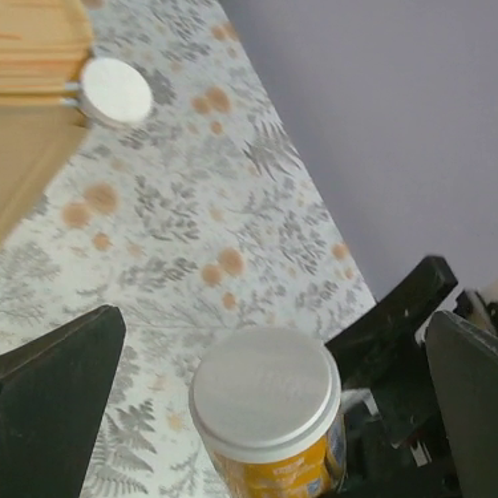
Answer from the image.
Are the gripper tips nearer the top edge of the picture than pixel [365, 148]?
No.

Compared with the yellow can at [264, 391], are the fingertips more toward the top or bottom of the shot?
The fingertips are closer to the top edge than the yellow can at [264, 391].

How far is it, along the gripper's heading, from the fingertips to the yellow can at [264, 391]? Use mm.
14 mm more.

